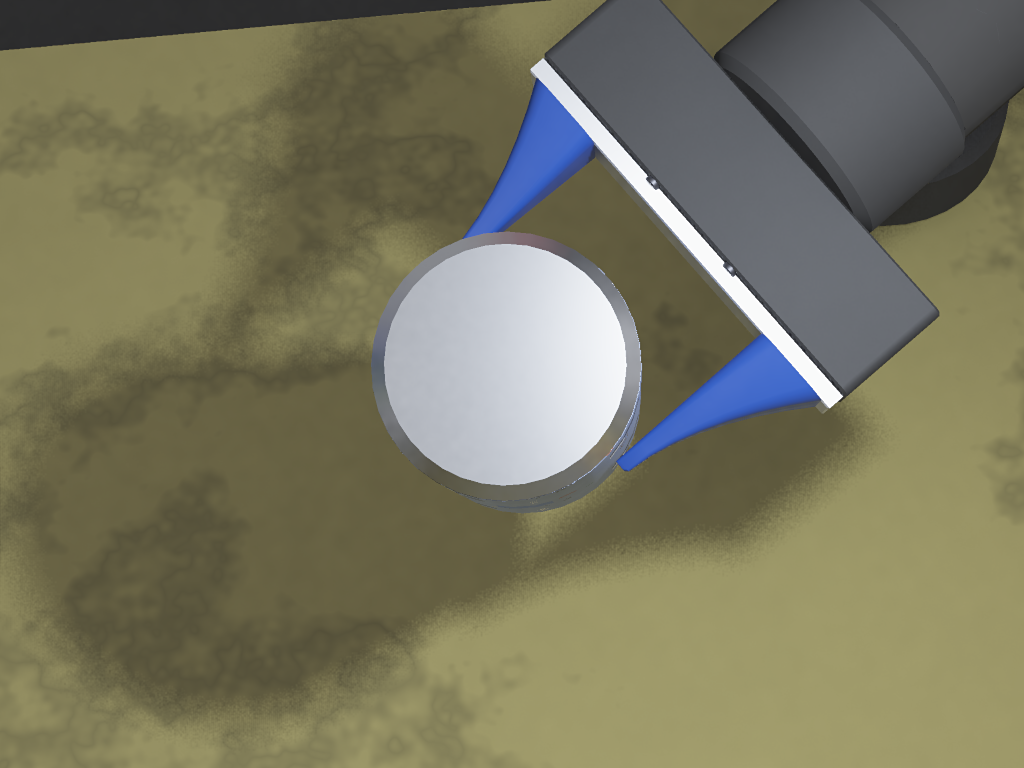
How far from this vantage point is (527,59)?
1.021 metres

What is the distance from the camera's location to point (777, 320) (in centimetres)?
65.6

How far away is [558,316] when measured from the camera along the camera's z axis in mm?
615

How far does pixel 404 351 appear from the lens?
2.022ft

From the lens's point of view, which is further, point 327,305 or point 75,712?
point 327,305

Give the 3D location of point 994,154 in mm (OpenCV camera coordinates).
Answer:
(209, -99, 978)

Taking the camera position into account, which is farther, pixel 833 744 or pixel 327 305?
pixel 327 305

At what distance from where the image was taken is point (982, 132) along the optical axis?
954 mm

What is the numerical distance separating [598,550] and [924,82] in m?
0.306

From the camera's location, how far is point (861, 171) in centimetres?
64.1

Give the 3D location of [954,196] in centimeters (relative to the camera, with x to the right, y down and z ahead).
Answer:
(18.9, -8.0, 96.4)

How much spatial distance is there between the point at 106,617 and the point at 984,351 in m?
0.373

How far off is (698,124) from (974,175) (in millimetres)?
336

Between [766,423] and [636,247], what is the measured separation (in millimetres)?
101

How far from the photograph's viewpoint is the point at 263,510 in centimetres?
90.1

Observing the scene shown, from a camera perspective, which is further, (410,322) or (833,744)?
(833,744)

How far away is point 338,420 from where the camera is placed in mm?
923
